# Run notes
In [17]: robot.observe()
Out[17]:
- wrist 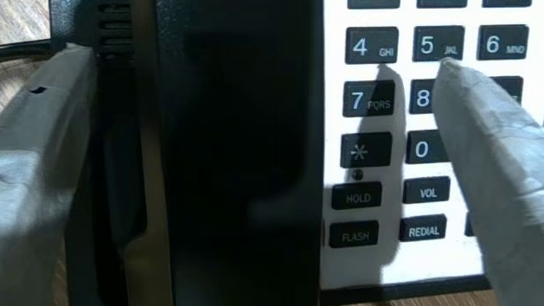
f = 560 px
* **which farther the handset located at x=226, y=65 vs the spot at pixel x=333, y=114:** the spot at pixel x=333, y=114
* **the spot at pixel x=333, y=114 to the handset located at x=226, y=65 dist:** 4.6 centimetres
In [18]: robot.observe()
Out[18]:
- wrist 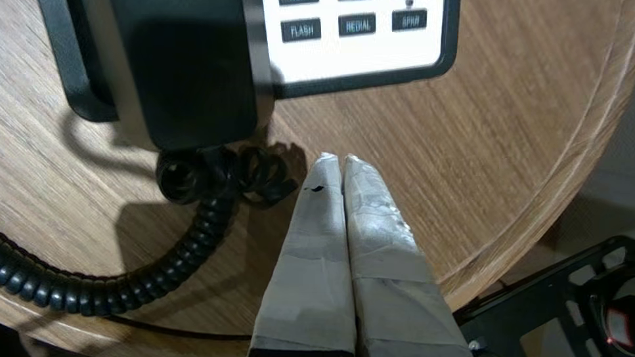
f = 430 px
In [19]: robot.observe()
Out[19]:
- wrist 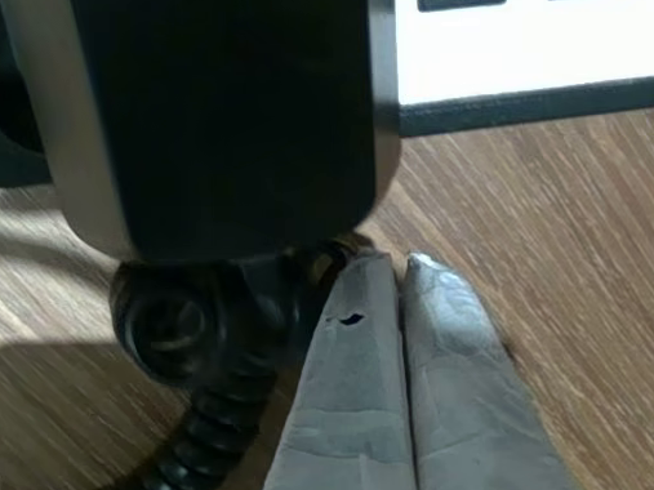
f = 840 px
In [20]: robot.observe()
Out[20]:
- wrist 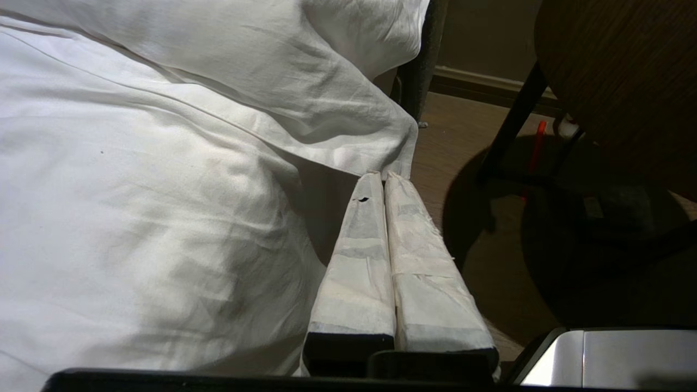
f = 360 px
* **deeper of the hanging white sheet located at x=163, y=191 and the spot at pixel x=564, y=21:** the spot at pixel x=564, y=21
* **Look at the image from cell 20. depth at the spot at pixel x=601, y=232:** 73.9 centimetres
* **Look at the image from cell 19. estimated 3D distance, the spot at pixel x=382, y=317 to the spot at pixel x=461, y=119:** 4.2 centimetres
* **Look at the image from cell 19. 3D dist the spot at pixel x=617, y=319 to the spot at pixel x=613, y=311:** 0.2 centimetres
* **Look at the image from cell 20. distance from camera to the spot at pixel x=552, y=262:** 74.3 centimetres
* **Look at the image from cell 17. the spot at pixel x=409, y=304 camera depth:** 21.6 centimetres
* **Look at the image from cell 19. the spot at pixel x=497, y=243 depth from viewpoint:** 17.8 centimetres
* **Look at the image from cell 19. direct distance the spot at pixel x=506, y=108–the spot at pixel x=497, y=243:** 4.3 centimetres
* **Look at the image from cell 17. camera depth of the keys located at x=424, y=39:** 14.6 centimetres
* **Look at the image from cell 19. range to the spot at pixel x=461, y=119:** 14.3 centimetres
